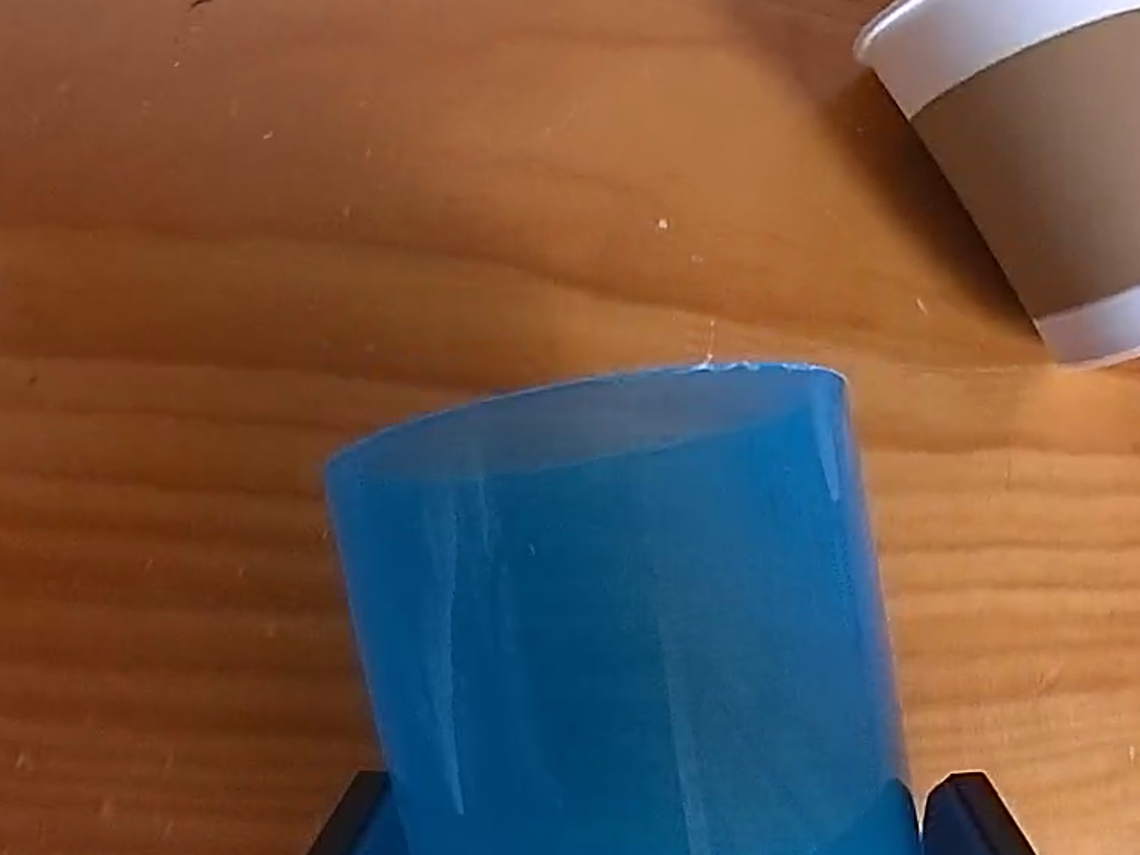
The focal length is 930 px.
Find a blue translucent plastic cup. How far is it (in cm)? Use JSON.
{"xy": [648, 795], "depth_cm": 8.7}
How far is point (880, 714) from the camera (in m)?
0.100
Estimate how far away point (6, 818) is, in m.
0.130
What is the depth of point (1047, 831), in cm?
18.5
